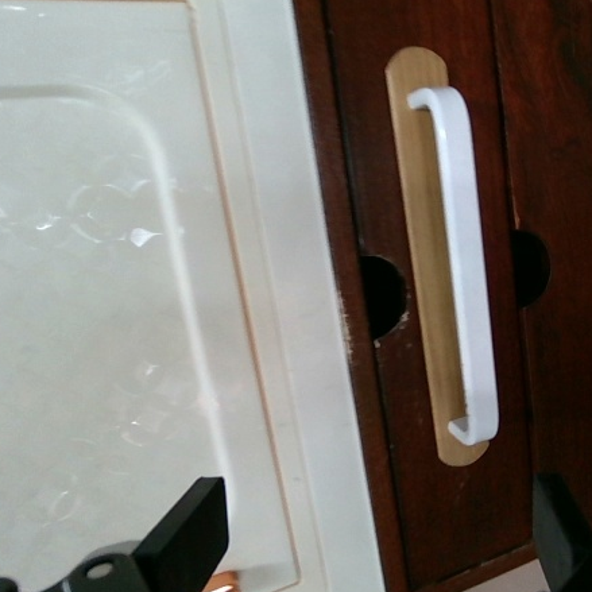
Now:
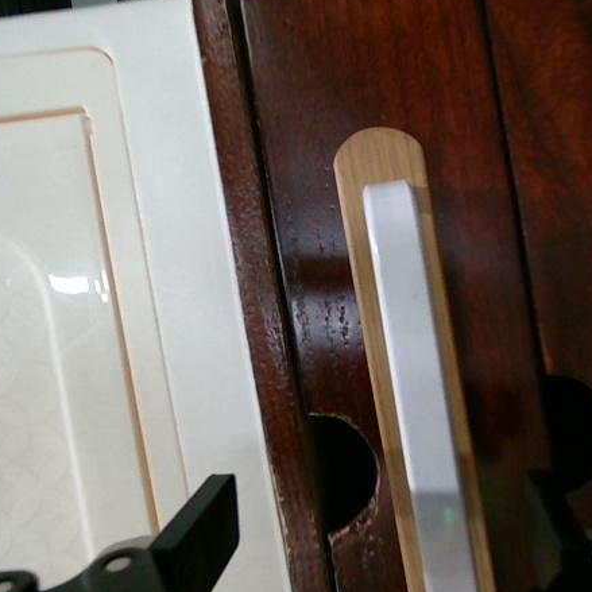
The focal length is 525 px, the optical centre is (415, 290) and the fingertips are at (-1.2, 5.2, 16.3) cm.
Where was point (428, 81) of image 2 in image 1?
[449, 17]
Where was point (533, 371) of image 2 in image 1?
[507, 227]
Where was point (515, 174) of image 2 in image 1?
[502, 92]
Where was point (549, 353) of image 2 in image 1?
[518, 216]
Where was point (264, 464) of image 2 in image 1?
[332, 292]
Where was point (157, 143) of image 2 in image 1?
[251, 37]
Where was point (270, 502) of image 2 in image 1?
[336, 318]
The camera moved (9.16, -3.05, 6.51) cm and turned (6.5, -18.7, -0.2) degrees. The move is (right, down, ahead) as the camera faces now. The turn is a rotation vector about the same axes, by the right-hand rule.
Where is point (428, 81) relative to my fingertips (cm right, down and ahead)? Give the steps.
Match in image 1: (449, 17)
Lens distortion: small
With the camera's turn undone = (449, 17) rotated by (-6.5, 18.7, 0.2) degrees = (626, 72)
Disparity in x = 626 - 428 = 198 px
Pixels from centre = 626 - 415 = 211 px
Depth = (focal length × move right - pixels from centre × move ahead) / disparity = (525 × 9.16 - 211 × 6.51) / 198 = (4809 - 1373.61) / 198 = 3435.39 / 198 = 17.4 cm
Right of the camera = (x - centre x) × depth / focal length = (428 - 415) × 17.4 / 525 = 0.4 cm
Down from the camera = (y - centre y) × depth / focal length = (81 - 290) × 17.4 / 525 = -6.9 cm
Offset = (right, down, depth) - fingertips = (0.4, -6.9, 17.4) - (-1.2, 5.2, 16.3) = (1.6, -12.1, 1.1) cm
Between the fingers? no
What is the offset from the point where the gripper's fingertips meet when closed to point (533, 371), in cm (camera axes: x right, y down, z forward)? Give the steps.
Match in image 1: (507, 227)
Lens distortion: small
With the camera's turn undone = (507, 227) rotated by (-6.5, 18.7, 0.2) degrees = (700, 284)
Disparity in x = 700 - 533 = 167 px
Pixels from centre = 700 - 415 = 285 px
Depth = (focal length × move right - pixels from centre × move ahead) / disparity = (525 × 9.16 - 285 × 6.51) / 167 = (4809 - 1855.35) / 167 = 2953.65 / 167 = 17.7 cm
Right of the camera = (x - centre x) × depth / focal length = (533 - 415) × 17.7 / 525 = 4.0 cm
Down from the camera = (y - centre y) × depth / focal length = (371 - 290) × 17.7 / 525 = 2.7 cm
Offset = (right, down, depth) - fingertips = (4.0, 2.7, 17.7) - (-1.2, 5.2, 16.3) = (5.2, -2.5, 1.4) cm
Between the fingers? no
